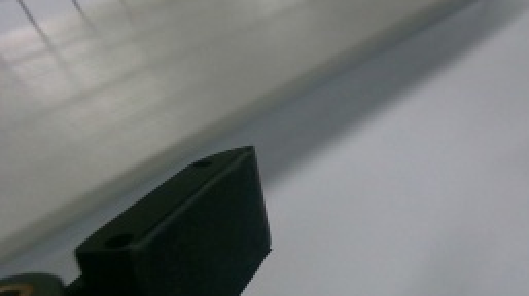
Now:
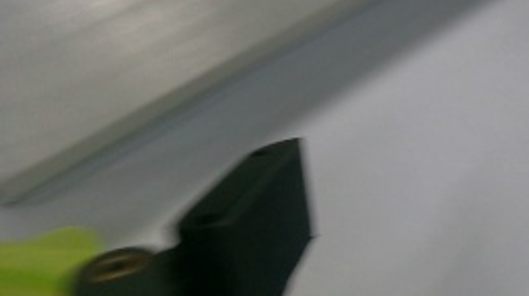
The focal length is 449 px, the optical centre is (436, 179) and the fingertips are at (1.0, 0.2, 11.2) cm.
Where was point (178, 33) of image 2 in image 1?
[126, 119]
